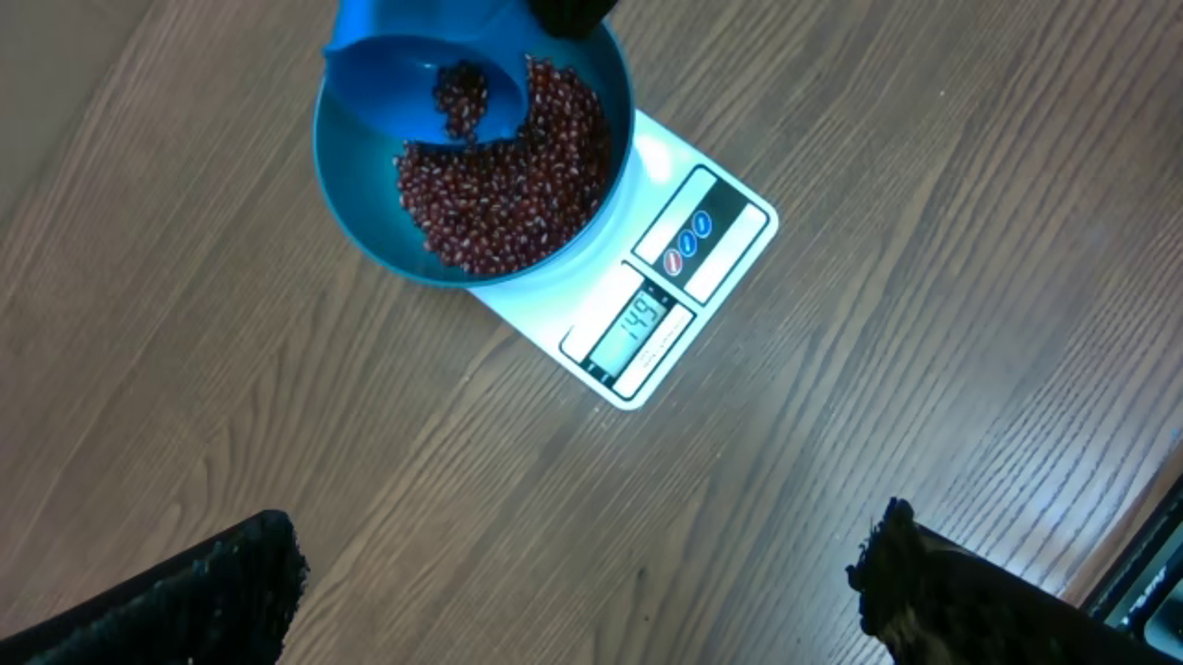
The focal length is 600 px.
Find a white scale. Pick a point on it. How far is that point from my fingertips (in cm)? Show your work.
Where the fingertips would meet: pixel (589, 546), depth ≈ 9.5 cm
White scale: pixel (614, 307), depth ≈ 36.5 cm
Forward = object depth - fingertip depth = 36.5 - 9.5 = 27.0 cm
Right of the fingertips ≈ 1.3 cm
Down from the fingertips ≈ -5.0 cm
Total distance = √(forward² + right² + down²) = √(27.0² + 1.3² + (-5.0)²) = 27.5 cm
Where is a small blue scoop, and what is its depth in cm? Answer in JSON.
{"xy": [426, 28], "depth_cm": 22.7}
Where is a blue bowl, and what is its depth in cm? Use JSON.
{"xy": [355, 154], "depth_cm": 33.2}
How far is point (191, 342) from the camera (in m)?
0.43
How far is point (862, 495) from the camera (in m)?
0.35
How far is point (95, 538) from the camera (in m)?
0.43
